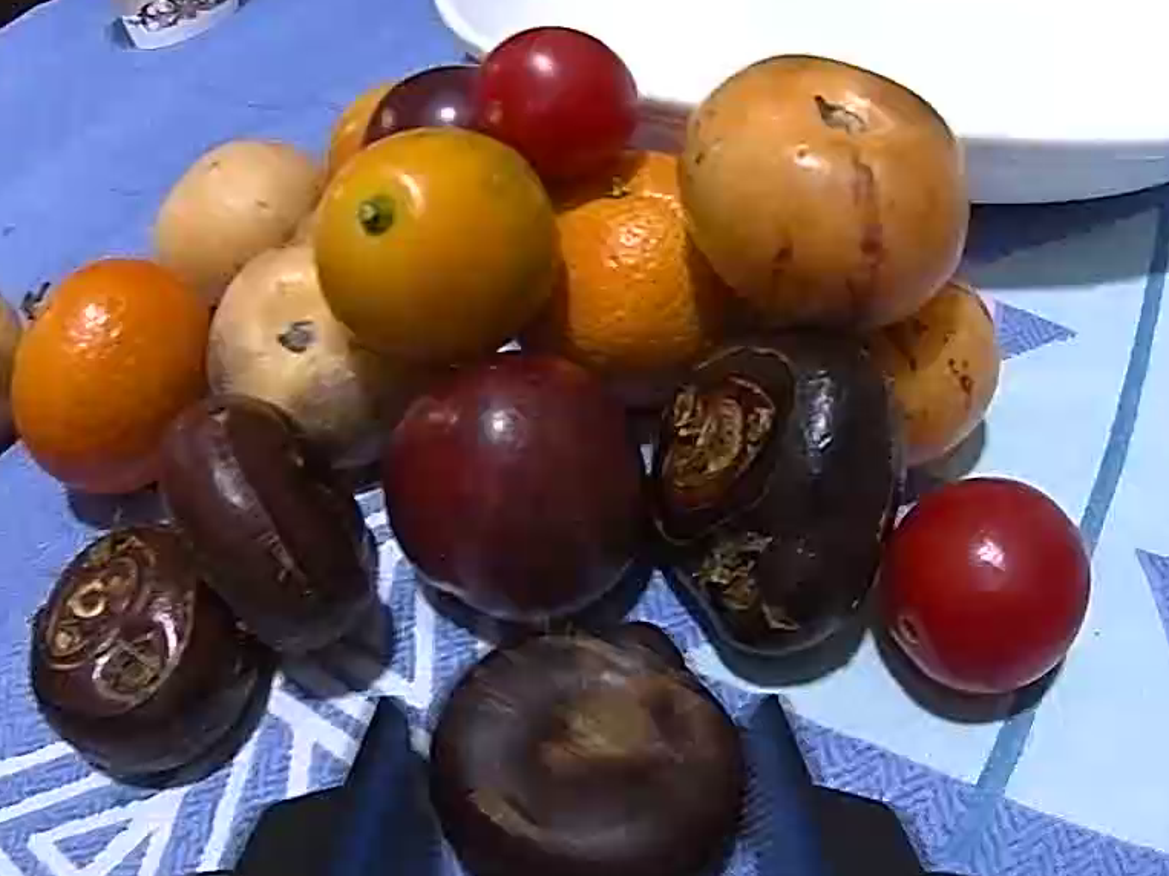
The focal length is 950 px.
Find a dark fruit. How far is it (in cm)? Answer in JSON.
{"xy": [586, 777], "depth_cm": 10.8}
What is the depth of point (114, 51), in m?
0.363
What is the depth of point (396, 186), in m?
0.126
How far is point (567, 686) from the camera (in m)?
0.116
